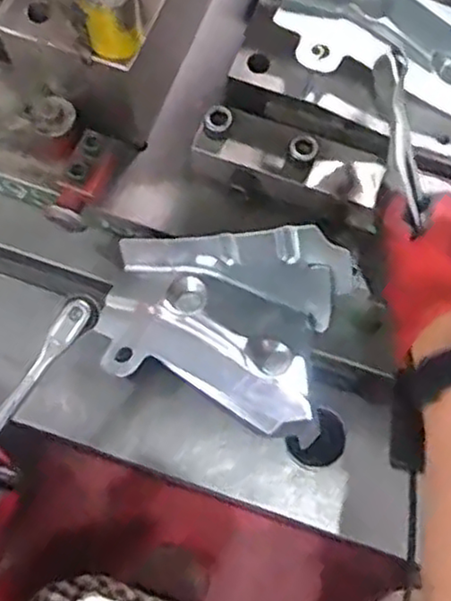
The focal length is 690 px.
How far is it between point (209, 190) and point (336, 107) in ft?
0.409

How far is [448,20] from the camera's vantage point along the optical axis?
1.985ft

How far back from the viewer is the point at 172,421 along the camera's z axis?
577 mm

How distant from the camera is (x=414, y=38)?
577 mm

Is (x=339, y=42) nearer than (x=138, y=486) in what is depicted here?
Yes

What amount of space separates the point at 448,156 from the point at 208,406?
0.286 m

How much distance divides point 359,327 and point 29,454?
0.306 m

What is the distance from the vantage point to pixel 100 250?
0.632 m

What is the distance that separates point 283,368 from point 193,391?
0.090 m

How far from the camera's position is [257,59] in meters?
0.563

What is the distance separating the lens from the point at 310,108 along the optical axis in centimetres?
56.8

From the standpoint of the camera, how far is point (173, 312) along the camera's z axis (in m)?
0.563

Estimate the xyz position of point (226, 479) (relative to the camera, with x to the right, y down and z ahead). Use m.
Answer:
(0.001, 0.146, 0.564)

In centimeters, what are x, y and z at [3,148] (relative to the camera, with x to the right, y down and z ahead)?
(-19.6, -13.4, 61.3)

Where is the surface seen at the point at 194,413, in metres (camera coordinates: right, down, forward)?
(-0.026, 0.094, 0.577)

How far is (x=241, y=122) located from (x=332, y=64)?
8.7 centimetres

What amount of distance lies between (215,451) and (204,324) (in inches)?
4.15

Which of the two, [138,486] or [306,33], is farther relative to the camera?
[138,486]

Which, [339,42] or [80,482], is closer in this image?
[339,42]

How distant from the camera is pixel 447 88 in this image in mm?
559

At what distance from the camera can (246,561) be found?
1.972 feet
